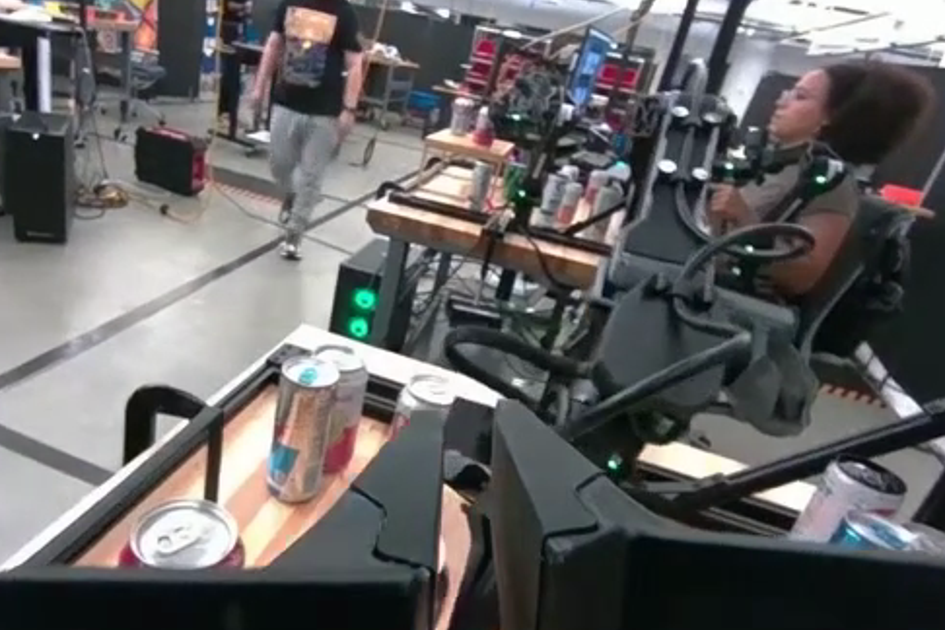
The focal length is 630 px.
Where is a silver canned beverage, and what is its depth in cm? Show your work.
Pixel: (337, 354)
Edge pixels: (338, 344), (350, 460)
Size in the image = sqrt((350 - 338)^2 + (460 - 344)^2) = 117 px
Actual size: about 12.7 cm
Depth = focal length * actual size / size in the image = 630 * 12.7 / 117 = 68.4 cm
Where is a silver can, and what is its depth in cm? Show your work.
Pixel: (428, 389)
Edge pixels: (394, 411), (450, 388)
Size in the image = sqrt((450 - 394)^2 + (411 - 388)^2) = 61 px
Actual size: about 6.0 cm
Depth = focal length * actual size / size in the image = 630 * 6.0 / 61 = 62.0 cm
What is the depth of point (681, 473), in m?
0.76
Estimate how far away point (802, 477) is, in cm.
64.4
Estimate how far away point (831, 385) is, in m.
3.26
